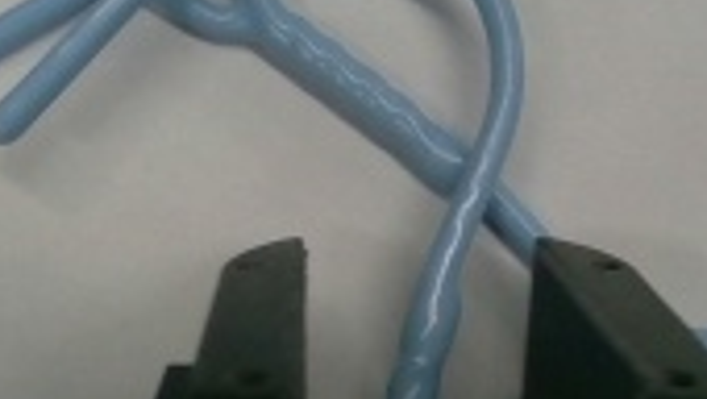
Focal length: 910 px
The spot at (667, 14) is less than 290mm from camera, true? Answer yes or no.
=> yes
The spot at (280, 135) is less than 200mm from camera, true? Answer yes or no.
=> yes
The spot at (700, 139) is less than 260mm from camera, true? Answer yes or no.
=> yes
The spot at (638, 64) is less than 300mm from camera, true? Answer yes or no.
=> yes
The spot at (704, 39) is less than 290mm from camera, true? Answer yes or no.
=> yes
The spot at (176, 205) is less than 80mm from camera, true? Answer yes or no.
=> no
